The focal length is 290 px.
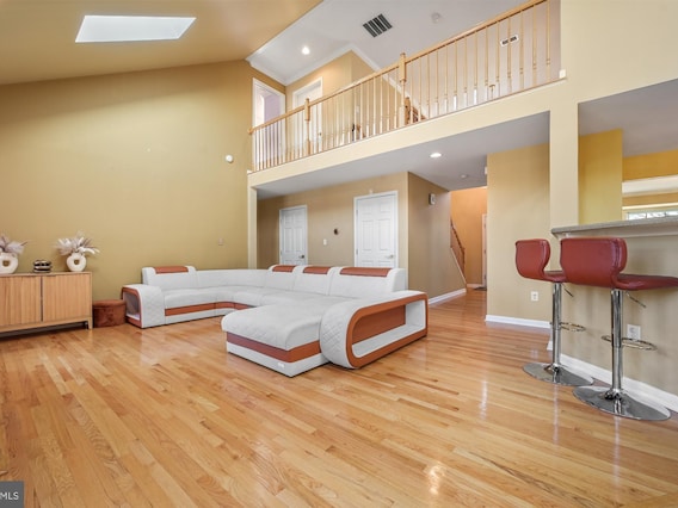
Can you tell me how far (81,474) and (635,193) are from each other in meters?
10.3

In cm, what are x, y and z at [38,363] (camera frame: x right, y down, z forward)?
(-298, 108, 274)

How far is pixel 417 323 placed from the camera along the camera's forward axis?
12.3 feet

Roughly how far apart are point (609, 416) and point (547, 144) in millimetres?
3716

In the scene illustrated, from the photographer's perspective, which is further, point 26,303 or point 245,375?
point 26,303

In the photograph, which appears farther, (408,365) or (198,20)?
(198,20)

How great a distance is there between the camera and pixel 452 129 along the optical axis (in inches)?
149

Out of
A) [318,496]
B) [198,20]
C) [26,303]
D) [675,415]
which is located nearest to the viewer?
[318,496]

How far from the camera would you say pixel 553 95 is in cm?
315

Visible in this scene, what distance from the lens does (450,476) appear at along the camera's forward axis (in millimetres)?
1398

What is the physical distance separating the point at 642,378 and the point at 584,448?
1.09 metres

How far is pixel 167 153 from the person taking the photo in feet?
17.6

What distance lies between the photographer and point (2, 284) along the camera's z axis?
3371 millimetres

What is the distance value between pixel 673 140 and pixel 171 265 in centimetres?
804

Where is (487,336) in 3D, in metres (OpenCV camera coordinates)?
(1.87, 1.05, 3.85)

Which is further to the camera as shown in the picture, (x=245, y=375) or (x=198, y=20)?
(x=198, y=20)

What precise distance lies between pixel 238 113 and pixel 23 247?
14.8ft

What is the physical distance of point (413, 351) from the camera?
3.25 meters

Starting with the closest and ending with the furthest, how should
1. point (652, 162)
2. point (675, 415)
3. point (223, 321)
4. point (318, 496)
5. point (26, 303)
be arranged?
point (318, 496) → point (675, 415) → point (223, 321) → point (26, 303) → point (652, 162)

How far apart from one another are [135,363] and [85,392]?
0.63m

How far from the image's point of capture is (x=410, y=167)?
17.6 ft

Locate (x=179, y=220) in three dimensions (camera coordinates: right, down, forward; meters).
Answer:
(-3.11, -0.66, 5.53)

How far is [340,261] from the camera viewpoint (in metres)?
6.51
